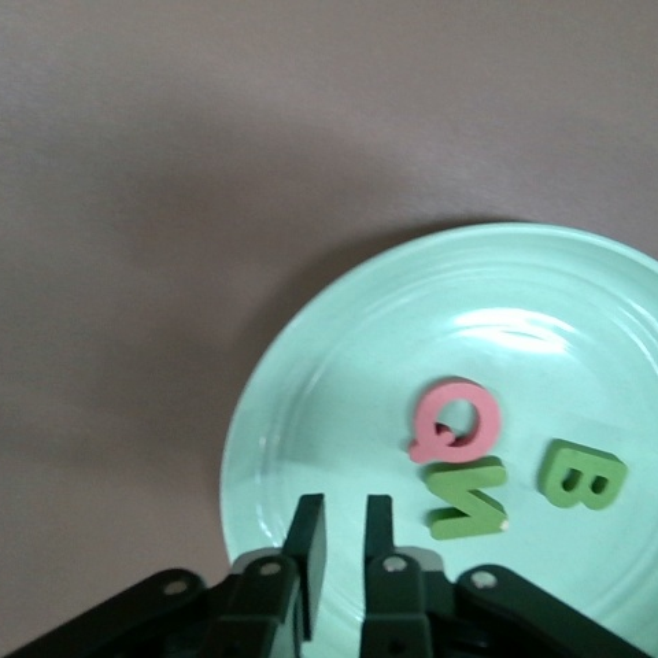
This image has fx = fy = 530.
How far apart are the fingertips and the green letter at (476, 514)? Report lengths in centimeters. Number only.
6.5

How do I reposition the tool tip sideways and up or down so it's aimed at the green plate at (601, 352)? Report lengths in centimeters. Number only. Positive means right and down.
(+9.3, -4.7)

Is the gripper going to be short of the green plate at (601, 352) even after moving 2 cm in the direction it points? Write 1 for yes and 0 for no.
1

